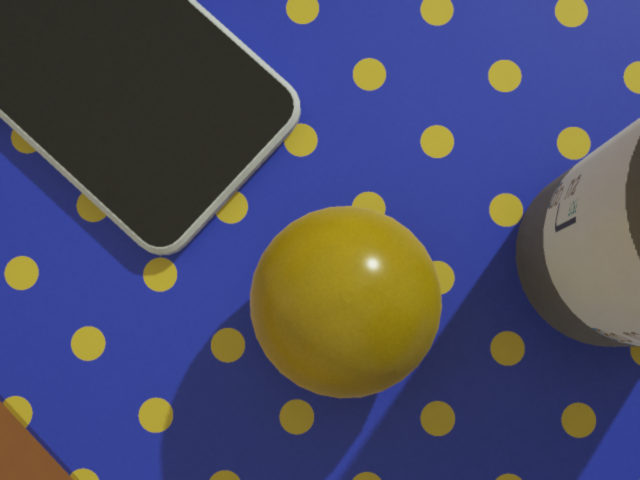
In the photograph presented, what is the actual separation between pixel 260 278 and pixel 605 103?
0.442 feet

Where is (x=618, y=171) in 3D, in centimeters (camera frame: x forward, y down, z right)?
(21.1, -1.5, 6.5)

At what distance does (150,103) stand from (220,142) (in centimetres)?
2.6

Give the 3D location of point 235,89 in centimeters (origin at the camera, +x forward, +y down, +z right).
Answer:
(31.5, -4.9, -2.8)

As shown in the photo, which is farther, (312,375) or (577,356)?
(577,356)

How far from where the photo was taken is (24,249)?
318mm

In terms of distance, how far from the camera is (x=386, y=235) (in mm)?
270

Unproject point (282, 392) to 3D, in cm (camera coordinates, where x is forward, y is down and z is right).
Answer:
(31.3, 4.9, -1.2)

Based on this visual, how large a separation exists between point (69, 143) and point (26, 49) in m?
0.04

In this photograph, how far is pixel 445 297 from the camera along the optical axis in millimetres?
316

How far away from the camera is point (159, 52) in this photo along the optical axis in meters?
0.32

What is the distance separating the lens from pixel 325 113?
0.32 m

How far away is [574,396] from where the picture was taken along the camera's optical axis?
0.31m

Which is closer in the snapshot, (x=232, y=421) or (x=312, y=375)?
(x=312, y=375)

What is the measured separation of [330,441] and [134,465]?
0.208 feet

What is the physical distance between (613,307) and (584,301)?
0.02 metres

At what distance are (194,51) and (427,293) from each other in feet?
0.38

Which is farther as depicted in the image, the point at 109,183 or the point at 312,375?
the point at 109,183

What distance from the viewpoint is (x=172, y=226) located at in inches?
12.21

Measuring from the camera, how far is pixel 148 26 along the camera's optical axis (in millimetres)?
318

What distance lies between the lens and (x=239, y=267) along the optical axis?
1.040 ft
